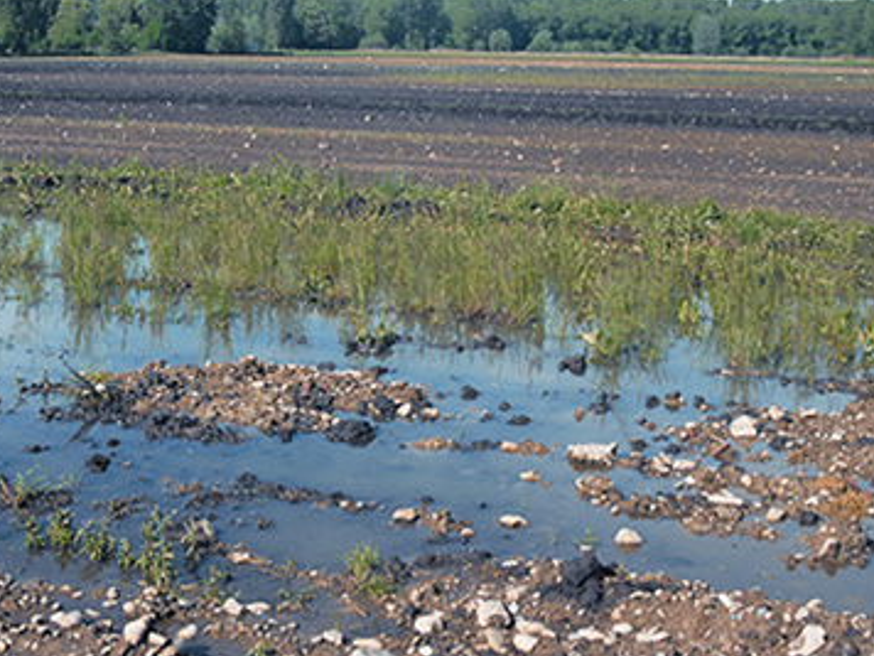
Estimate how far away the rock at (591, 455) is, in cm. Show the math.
Endpoints: (566, 455), (616, 455)
Real size ≈ 35.0 cm
Apparent size = 616 - 566 = 50 px
Focal length ≈ 1140 px
Depth = focal length · real size / apparent size = 1140 · 35.0 / 50 = 798.0 cm
